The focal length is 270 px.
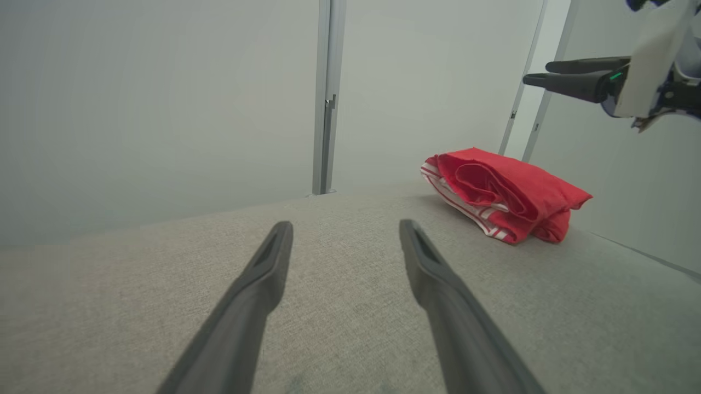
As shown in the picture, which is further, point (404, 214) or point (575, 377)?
point (404, 214)

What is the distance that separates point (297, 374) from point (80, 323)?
5.61 inches

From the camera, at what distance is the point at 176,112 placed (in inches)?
19.31

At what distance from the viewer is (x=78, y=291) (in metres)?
0.183

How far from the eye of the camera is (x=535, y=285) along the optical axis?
0.248 m

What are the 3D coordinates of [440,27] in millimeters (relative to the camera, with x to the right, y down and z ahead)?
(264, -554, 808)

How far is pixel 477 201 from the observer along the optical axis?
0.347 meters

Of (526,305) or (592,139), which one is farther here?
(592,139)

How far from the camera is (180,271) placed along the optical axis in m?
0.213

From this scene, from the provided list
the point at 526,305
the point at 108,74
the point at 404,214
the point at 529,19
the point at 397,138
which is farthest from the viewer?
the point at 529,19

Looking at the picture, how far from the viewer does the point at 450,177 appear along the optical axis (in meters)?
0.376

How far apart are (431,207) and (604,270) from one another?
0.209 metres

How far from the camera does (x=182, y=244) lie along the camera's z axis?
25.1cm

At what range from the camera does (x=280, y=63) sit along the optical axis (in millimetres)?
578

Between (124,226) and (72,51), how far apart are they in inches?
11.79

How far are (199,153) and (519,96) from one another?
4.503 ft

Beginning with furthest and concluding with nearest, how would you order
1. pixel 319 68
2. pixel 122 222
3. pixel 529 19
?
pixel 529 19
pixel 319 68
pixel 122 222

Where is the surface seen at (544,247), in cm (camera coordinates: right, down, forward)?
(23.2, 4.7, 32.4)

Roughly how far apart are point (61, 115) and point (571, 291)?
2.353ft

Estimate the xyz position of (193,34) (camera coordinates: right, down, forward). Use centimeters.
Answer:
(-28.7, -31.1, 46.4)

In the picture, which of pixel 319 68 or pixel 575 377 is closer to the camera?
pixel 575 377

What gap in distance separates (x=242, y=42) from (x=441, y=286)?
61.5cm

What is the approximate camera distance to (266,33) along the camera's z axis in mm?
539
